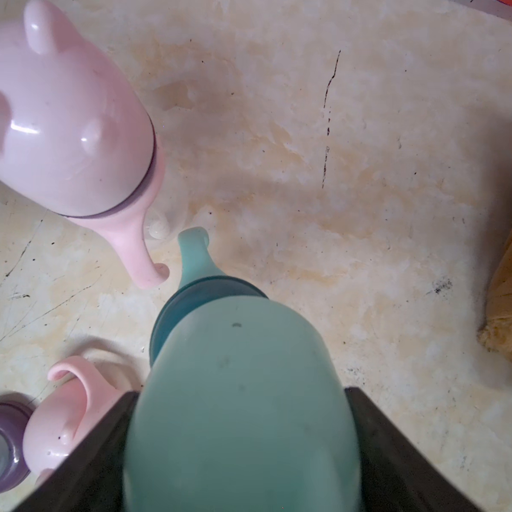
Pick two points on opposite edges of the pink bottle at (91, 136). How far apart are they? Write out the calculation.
Physical size ~ 6.1 cm
Edge pixels: (30, 198), (134, 93)
Size in the image = sqrt((134 - 30)**2 + (198 - 93)**2) = 148 px
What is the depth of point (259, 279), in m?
0.282
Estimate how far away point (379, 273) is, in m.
0.292
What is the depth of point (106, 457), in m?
0.072
